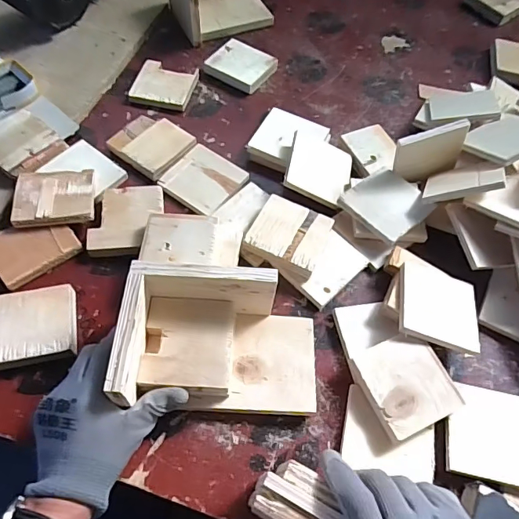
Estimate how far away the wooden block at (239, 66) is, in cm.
71.4
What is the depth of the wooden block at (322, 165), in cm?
59.4
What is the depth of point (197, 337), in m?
0.397
